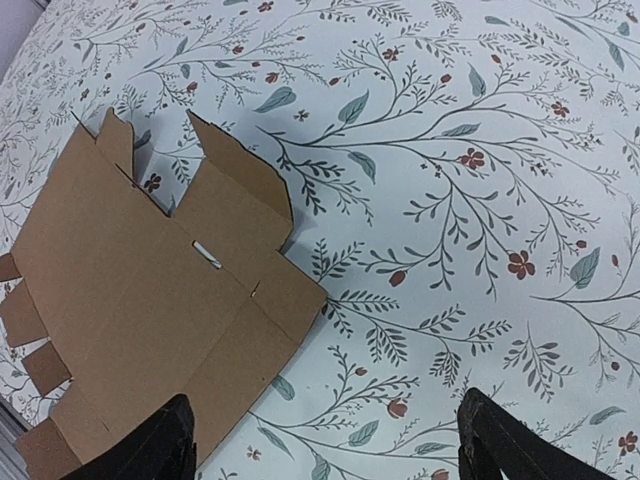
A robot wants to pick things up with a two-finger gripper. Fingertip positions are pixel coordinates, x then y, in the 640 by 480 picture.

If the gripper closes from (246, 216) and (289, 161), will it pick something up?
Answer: Yes

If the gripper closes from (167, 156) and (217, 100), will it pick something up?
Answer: No

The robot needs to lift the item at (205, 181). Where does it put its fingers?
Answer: [[230, 225], [311, 157]]

